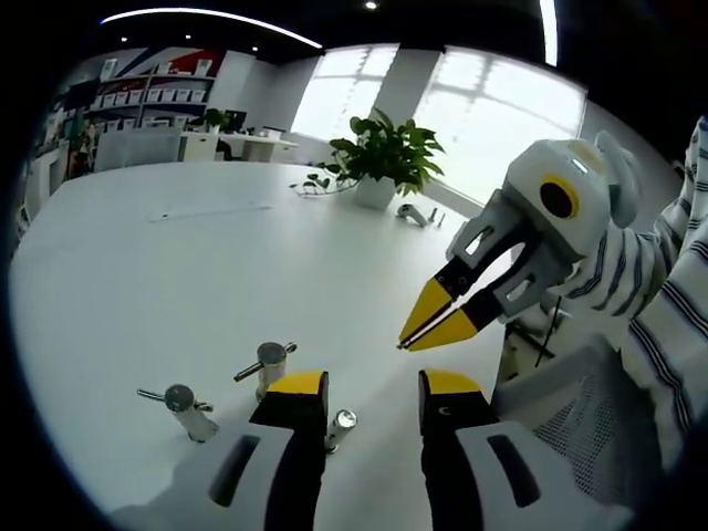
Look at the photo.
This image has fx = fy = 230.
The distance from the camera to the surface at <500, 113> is 1.72 meters.
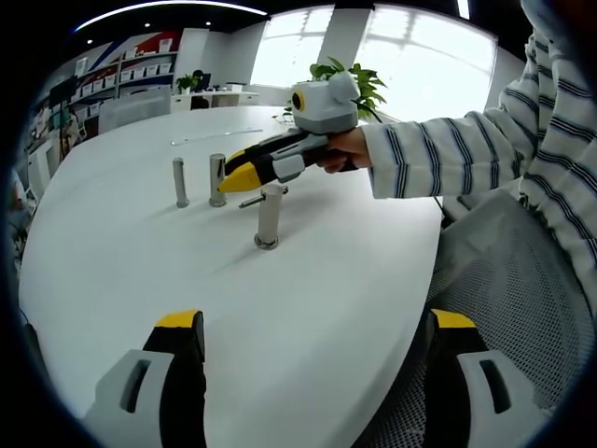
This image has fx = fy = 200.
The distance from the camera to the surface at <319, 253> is 0.21 meters.
